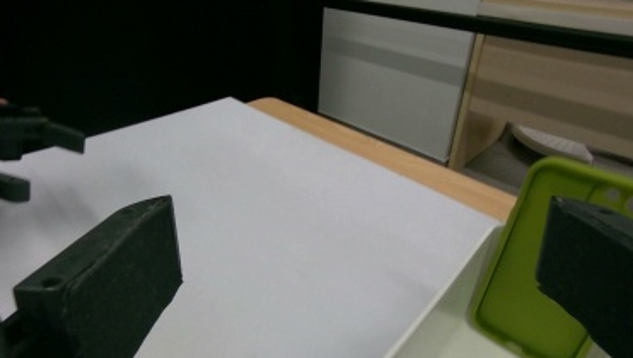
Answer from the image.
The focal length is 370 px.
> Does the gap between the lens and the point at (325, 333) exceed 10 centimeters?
yes
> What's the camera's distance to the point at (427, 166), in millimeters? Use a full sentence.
The depth of the point at (427, 166) is 564 millimeters.
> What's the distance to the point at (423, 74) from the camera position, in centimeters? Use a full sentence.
The point at (423, 74) is at a depth of 151.6 centimeters.
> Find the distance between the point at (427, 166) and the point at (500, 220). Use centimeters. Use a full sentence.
The actual distance between the point at (427, 166) and the point at (500, 220) is close to 14.4 centimeters.
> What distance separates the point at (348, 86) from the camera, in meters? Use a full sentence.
The depth of the point at (348, 86) is 1.781 meters.
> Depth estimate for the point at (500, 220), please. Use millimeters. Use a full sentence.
In camera coordinates, the point at (500, 220) has a depth of 453 millimeters.
